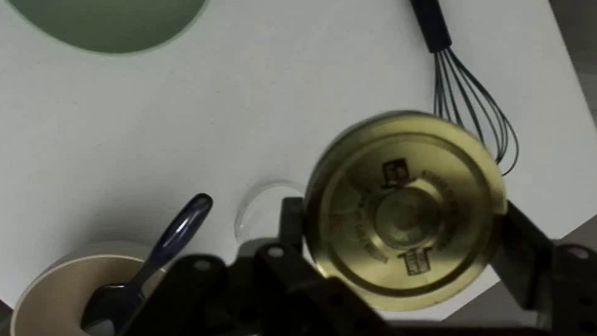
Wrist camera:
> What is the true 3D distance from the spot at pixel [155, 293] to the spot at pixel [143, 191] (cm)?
34.2
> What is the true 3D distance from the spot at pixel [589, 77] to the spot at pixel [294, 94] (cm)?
61.9
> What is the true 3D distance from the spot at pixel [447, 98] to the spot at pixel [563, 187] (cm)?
20.0
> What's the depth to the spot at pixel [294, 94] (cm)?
42.3
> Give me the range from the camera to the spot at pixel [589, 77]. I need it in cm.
76.8
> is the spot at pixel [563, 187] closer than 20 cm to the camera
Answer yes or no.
no
